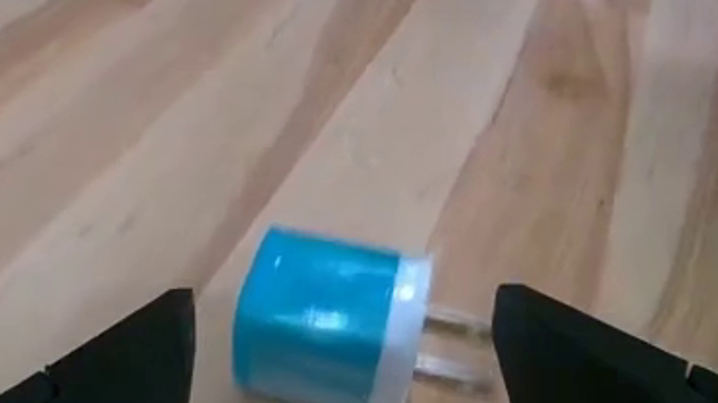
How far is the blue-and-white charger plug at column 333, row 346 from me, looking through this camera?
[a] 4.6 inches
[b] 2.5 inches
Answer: [a] 4.6 inches
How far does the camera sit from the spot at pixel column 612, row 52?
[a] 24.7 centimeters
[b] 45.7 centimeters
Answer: [a] 24.7 centimeters
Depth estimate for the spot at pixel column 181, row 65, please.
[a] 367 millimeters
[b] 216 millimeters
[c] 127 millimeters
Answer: [b] 216 millimeters
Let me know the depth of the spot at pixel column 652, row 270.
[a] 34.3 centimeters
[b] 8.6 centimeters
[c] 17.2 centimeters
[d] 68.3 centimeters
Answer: [c] 17.2 centimeters
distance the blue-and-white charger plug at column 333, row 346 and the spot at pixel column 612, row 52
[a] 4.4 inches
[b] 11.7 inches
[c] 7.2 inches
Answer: [c] 7.2 inches
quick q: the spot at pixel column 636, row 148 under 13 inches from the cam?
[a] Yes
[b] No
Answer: [a] Yes
